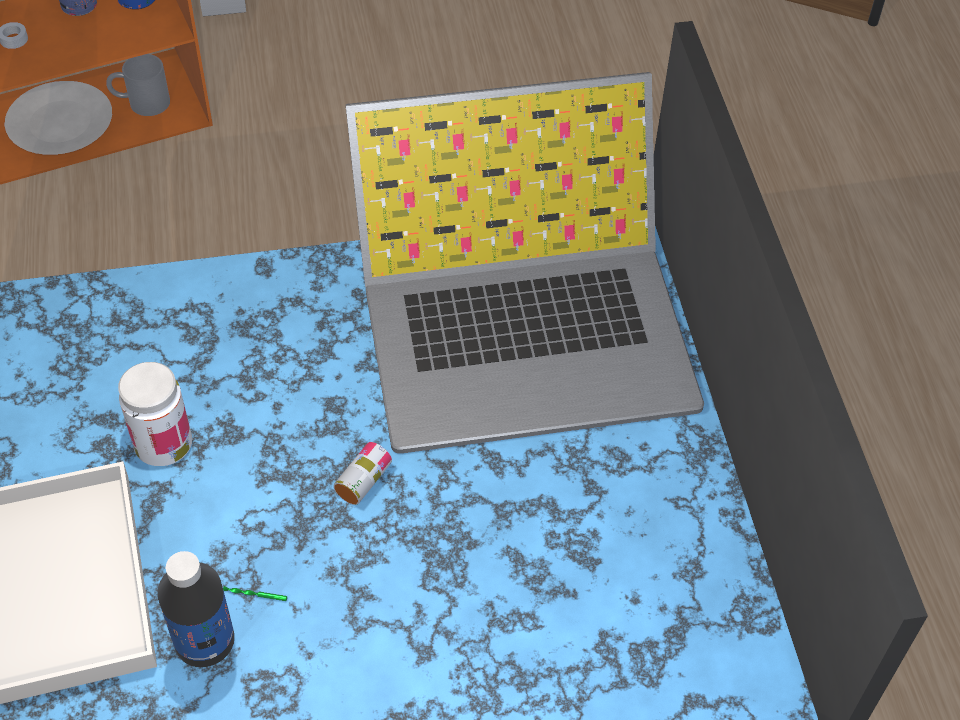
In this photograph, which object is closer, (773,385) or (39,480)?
(773,385)

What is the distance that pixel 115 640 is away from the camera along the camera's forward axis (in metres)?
1.421

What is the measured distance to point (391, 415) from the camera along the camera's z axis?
5.175 feet

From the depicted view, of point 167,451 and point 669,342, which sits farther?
point 669,342

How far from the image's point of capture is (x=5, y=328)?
1654 mm

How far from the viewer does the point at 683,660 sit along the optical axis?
56.03 inches

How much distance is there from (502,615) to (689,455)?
0.920 feet

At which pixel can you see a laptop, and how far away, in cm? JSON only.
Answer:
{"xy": [516, 262], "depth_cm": 170.5}

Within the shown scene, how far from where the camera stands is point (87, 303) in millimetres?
1678

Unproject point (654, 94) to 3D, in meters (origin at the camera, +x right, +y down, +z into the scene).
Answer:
(0.348, -0.530, 2.900)

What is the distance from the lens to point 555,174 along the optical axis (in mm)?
1670

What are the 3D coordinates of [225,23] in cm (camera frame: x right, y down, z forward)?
(-52.6, -69.6, 300.4)

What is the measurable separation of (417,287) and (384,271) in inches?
1.67

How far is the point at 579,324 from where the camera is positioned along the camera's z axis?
5.440ft

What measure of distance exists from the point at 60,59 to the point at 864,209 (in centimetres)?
150.0

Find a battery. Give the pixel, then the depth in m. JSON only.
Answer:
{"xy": [362, 473], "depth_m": 1.508}

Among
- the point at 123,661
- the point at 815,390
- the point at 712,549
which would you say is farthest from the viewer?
the point at 712,549

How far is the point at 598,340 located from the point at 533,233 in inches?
6.01

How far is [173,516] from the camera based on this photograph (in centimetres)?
151.0
